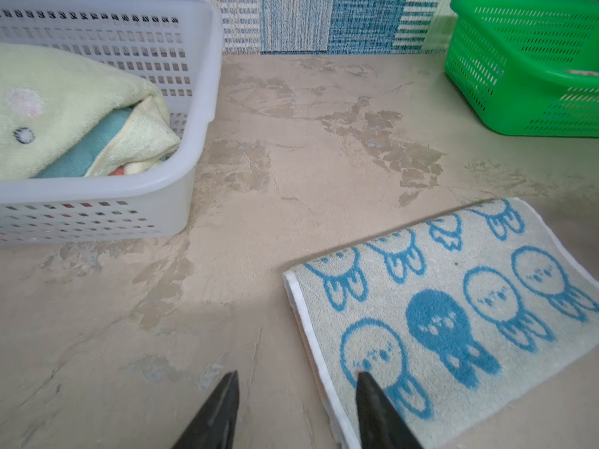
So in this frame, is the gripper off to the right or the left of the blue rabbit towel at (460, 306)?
left
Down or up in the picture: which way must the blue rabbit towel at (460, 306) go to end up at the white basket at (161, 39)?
up
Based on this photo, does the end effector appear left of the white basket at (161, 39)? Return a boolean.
false
